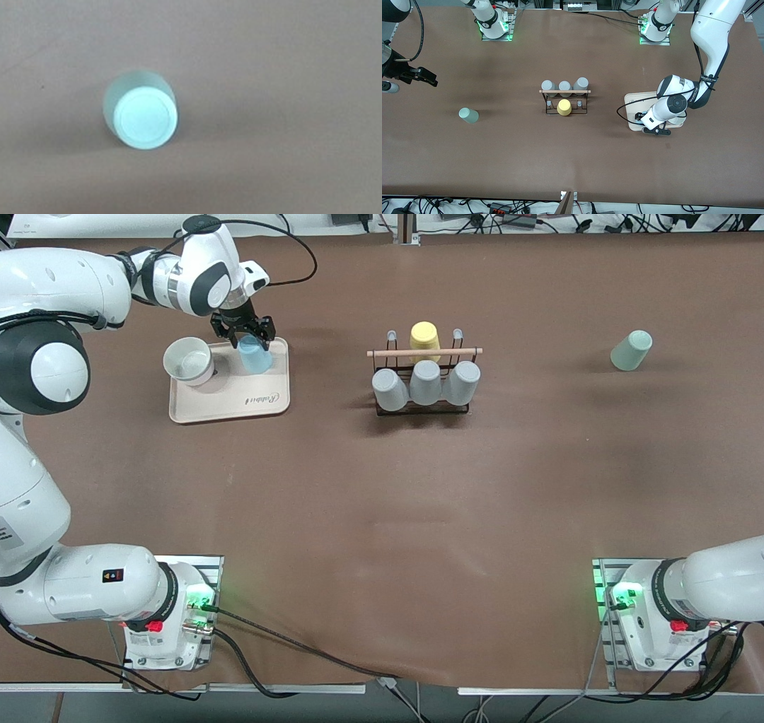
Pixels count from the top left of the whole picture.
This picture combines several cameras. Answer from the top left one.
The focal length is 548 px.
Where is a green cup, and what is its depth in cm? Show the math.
Location: (140, 114)
Edges: (107, 121), (175, 99)
Size in the image = √((175 − 107)² + (121 − 99)²) = 71 px
Real size ≈ 6.4 cm
Depth = focal length × real size ÷ size in the image = 548 × 6.4 ÷ 71 = 49.4 cm
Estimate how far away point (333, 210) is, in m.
0.581
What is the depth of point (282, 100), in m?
0.563
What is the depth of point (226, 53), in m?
0.555
